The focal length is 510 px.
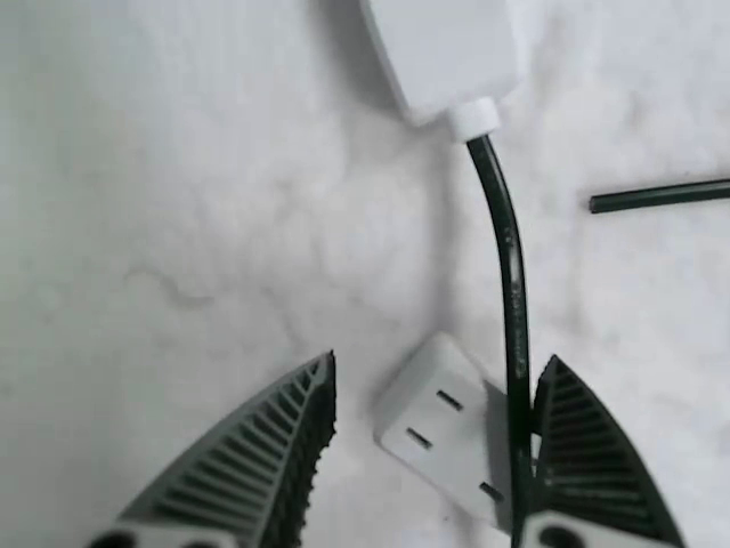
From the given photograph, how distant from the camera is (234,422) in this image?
0.099m

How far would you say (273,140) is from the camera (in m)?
0.138

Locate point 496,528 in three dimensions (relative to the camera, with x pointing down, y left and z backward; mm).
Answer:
(66, -34, -136)

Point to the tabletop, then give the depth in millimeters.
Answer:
[172,171], 143 millimeters

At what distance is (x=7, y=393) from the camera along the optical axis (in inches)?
6.27

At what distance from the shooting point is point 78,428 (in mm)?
158

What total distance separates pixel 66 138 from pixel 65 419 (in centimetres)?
8.4

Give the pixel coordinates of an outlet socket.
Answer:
(439, 428)

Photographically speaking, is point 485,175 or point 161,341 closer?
point 485,175

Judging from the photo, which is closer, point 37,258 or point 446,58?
point 446,58

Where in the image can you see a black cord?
(508, 263)

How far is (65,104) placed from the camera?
0.143 metres

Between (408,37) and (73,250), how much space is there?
110mm

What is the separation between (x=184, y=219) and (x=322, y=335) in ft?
0.165

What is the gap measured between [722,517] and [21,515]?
21.1 cm

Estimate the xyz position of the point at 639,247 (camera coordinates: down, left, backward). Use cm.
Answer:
(-0.7, -6.9, -13.2)

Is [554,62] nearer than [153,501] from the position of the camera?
No

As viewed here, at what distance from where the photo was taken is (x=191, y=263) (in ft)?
0.479

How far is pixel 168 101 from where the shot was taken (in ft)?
0.459

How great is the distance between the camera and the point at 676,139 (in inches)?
5.00
